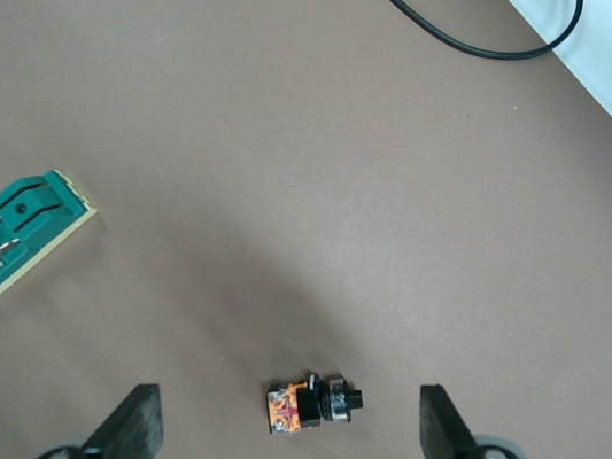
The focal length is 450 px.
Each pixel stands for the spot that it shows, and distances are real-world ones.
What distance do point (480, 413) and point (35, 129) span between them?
46.2 cm

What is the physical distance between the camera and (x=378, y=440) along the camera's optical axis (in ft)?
1.23

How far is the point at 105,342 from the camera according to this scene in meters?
0.38

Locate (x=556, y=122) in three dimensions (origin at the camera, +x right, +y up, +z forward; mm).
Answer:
(225, 97, 392)

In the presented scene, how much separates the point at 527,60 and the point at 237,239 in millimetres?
306

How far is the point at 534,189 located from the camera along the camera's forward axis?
38.8 cm

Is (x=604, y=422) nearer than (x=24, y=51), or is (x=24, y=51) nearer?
(x=604, y=422)

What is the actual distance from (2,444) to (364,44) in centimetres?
46.8

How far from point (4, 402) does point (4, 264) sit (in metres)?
0.12

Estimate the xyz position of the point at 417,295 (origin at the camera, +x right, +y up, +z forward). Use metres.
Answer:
(0.097, -0.058, 0.384)

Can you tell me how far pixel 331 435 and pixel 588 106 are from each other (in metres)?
0.37

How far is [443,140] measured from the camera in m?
0.39

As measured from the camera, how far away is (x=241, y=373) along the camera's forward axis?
0.38m

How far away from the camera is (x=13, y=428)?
0.38m

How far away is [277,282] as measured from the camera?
15.17 inches

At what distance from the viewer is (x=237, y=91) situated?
39.6 centimetres

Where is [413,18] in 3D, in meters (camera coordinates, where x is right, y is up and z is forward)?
(0.097, 0.188, 0.396)

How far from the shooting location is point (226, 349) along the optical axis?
15.04 inches

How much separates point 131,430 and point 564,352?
0.38 metres
